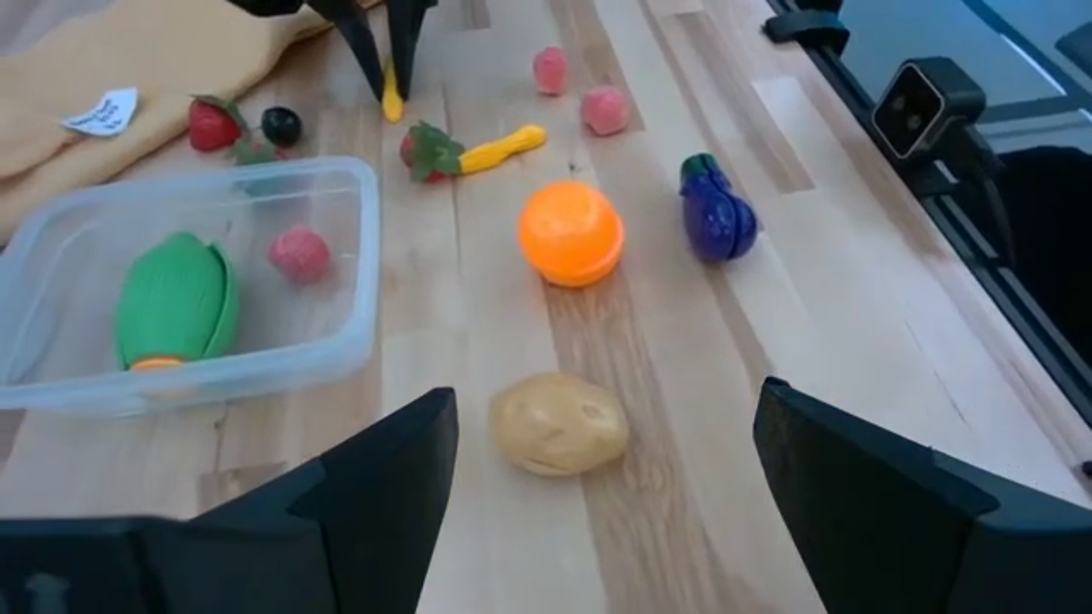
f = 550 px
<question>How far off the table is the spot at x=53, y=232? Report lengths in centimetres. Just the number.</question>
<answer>4.7</answer>
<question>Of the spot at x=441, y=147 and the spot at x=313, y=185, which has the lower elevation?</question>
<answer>spot at x=441, y=147</answer>
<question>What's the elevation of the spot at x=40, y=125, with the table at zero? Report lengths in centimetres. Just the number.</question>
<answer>1.7</answer>
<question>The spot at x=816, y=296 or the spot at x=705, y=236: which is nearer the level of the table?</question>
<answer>spot at x=816, y=296</answer>
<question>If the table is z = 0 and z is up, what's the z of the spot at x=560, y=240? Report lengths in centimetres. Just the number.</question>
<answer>3.9</answer>
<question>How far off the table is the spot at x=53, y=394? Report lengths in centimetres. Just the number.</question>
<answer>5.2</answer>
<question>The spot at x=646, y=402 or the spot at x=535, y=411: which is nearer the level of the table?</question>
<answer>spot at x=646, y=402</answer>
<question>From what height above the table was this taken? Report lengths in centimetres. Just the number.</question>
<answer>24.6</answer>
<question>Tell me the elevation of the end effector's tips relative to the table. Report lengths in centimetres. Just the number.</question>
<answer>14.4</answer>
